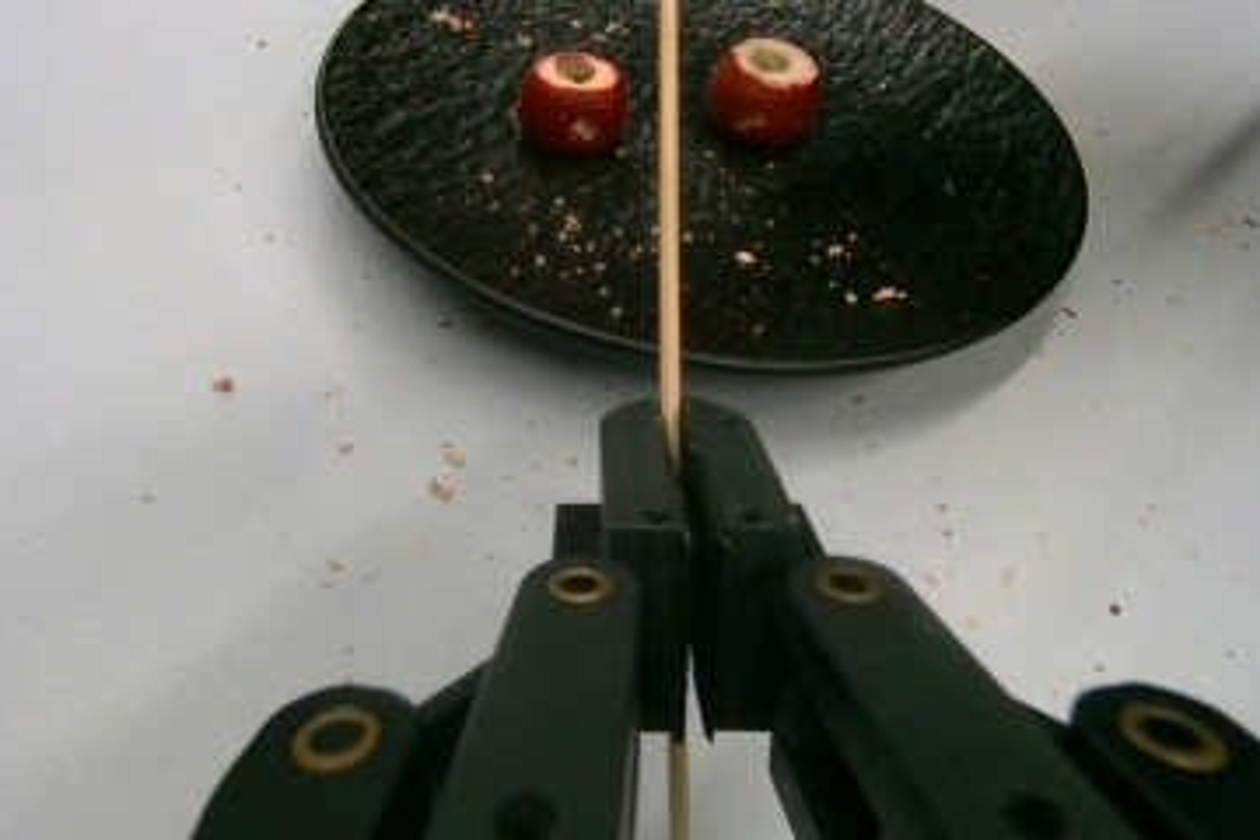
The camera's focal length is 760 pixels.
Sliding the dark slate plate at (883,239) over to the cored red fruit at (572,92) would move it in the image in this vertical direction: up.
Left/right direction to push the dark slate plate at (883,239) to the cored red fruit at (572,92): left.
